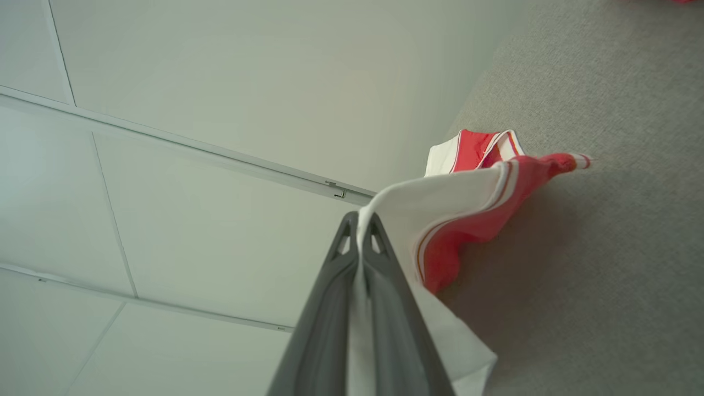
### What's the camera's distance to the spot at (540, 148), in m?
0.222 m

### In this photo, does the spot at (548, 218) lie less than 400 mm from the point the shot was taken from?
yes

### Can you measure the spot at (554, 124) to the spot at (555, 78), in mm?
42 mm

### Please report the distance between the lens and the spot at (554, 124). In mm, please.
215 mm

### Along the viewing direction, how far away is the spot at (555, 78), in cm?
22.3 cm

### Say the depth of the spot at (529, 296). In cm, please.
20.3 cm

